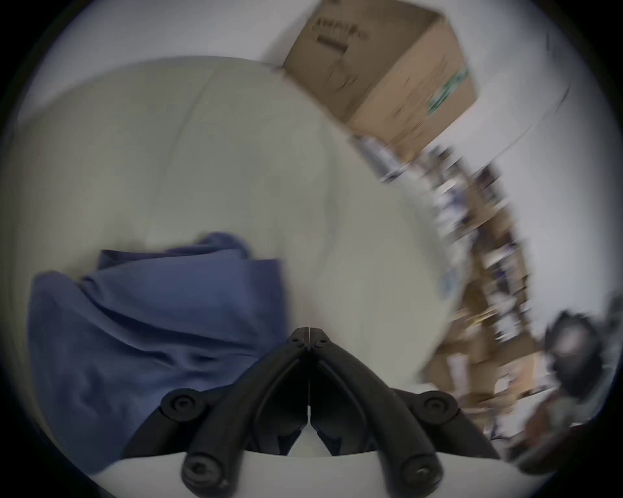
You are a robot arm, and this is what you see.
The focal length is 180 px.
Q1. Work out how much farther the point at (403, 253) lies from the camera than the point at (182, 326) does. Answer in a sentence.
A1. Subtracting the depth of the point at (182, 326) from that of the point at (403, 253) gives 21.9 cm.

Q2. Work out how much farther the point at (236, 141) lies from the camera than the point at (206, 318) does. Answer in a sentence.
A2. Subtracting the depth of the point at (206, 318) from that of the point at (236, 141) gives 9.7 cm.

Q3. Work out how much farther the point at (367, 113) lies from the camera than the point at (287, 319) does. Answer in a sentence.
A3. Subtracting the depth of the point at (287, 319) from that of the point at (367, 113) gives 25.6 cm.

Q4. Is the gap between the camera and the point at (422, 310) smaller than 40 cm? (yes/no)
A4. Yes

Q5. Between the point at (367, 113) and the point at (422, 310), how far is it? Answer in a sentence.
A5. As the crow flies, the point at (422, 310) to the point at (367, 113) is 52.7 cm.

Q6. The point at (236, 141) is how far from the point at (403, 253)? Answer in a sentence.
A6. In the real scene, the point at (403, 253) and the point at (236, 141) are separated by 35.0 cm, point to point.

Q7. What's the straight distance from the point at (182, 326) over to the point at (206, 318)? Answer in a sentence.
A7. Measured point to point, the point at (182, 326) and the point at (206, 318) are 2.1 cm apart.

